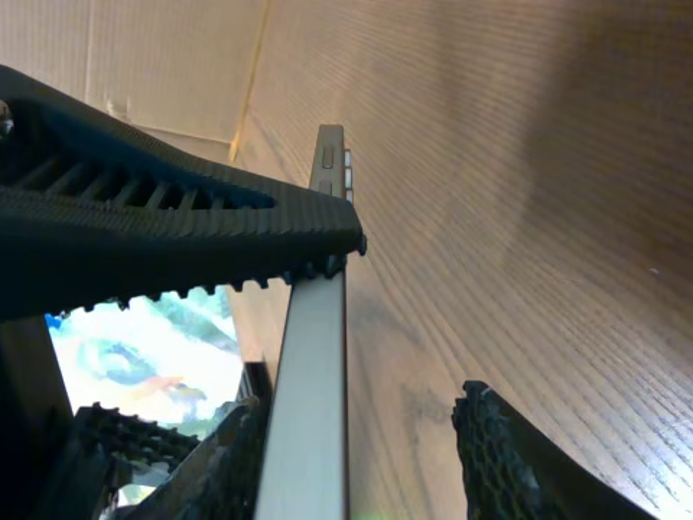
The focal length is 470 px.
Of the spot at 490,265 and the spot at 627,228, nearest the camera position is the spot at 627,228.
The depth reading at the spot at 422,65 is 28.1 cm.
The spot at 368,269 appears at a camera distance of 31.9 cm.
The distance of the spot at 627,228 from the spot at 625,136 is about 3.2 cm.
